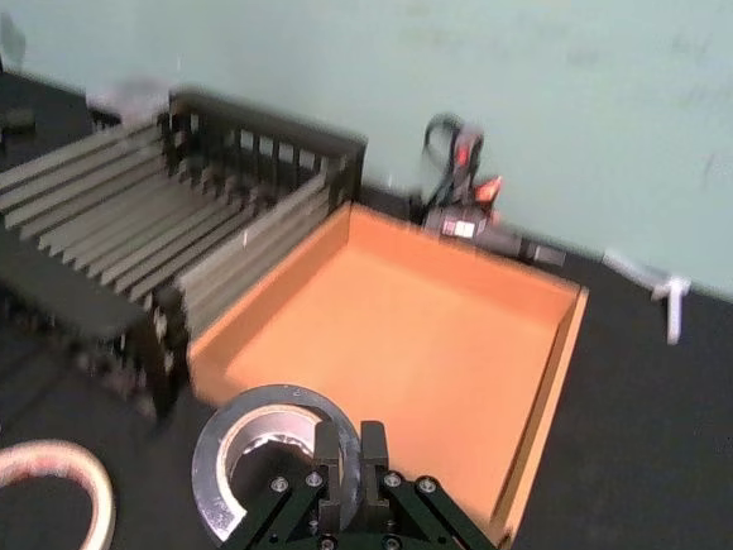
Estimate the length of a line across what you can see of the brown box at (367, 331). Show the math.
Actual size ~ 20.1 cm
Edges: (261, 279), (549, 421)
Size in pixels = sqrt((549 - 261)**2 + (421 - 279)**2) = 321 px
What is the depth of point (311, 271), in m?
0.404
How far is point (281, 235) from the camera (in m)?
0.363
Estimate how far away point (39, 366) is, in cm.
33.6
